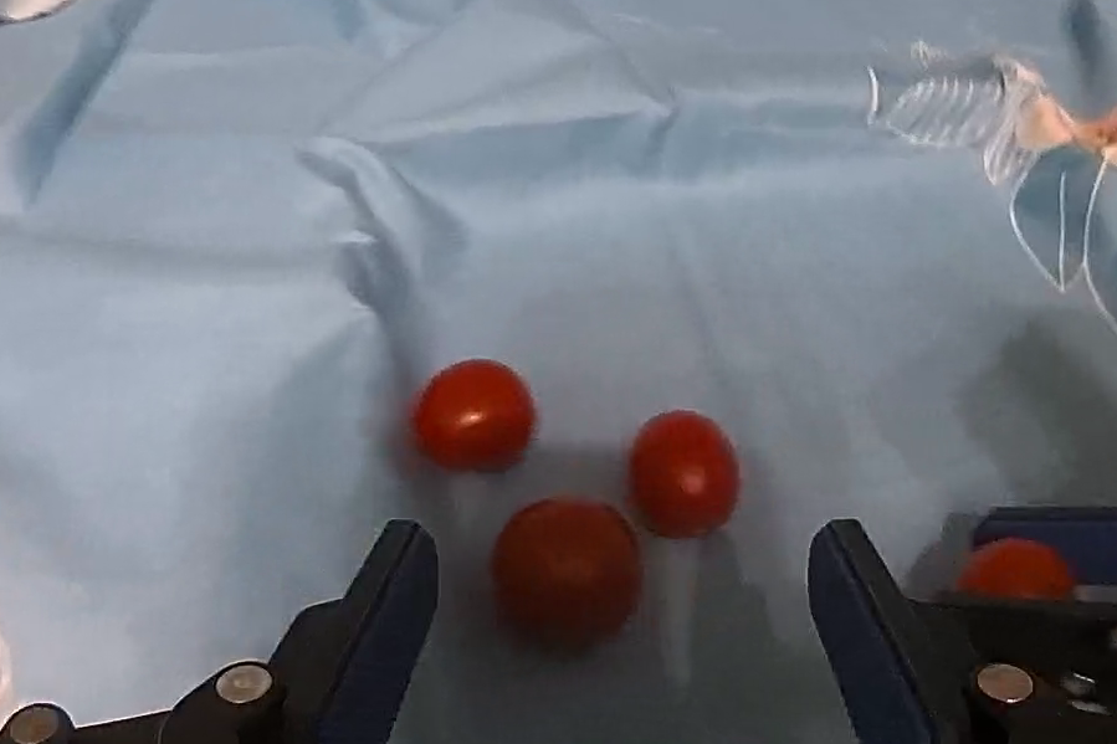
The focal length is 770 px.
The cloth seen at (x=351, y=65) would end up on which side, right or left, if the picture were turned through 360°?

left

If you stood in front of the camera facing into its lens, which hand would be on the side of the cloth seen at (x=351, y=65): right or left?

right

